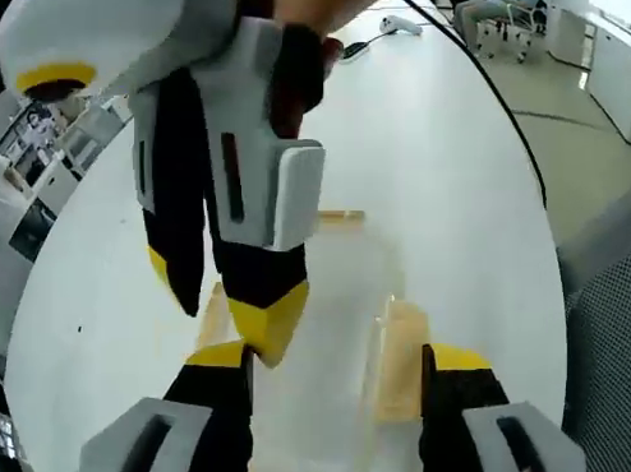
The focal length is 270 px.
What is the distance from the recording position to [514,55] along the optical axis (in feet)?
6.270

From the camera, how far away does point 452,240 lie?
220 mm

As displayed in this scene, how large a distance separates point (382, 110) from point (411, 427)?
15.24 inches

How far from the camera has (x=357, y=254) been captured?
0.791 ft

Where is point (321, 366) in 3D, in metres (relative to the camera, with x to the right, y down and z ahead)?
(0.003, 0.103, 0.195)

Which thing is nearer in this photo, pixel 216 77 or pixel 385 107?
pixel 216 77

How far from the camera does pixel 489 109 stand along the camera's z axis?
0.305 m

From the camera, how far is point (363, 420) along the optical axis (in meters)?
0.162

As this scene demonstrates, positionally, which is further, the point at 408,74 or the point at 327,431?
the point at 408,74

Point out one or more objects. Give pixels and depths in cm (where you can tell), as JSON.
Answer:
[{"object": "yellow latch", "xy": [402, 352]}, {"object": "clear plastic food container", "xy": [334, 287]}, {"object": "black cable", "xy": [497, 96]}, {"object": "white table", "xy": [446, 160], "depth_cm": 27.3}]

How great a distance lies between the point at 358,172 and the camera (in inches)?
11.74

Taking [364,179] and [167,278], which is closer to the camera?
[167,278]

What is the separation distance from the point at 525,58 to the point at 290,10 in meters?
3.552

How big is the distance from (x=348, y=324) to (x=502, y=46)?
12.119 feet

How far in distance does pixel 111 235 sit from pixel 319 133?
41.1 cm

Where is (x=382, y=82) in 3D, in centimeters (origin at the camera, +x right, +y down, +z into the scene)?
(11.4, -27.1, 41.1)

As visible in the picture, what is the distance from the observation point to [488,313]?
17.6cm

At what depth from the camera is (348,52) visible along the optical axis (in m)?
0.515
